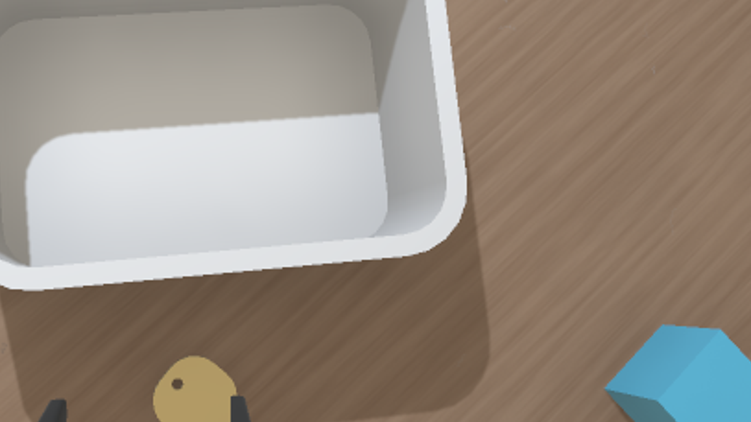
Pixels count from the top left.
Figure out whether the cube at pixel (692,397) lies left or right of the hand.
Right.

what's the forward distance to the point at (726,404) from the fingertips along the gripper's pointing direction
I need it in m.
0.14 metres.

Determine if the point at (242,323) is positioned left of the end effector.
No.

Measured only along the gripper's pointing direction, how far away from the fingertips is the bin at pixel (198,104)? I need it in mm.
198 millimetres.

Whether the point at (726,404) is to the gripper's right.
Yes.

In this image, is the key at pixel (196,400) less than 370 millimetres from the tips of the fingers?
Yes.

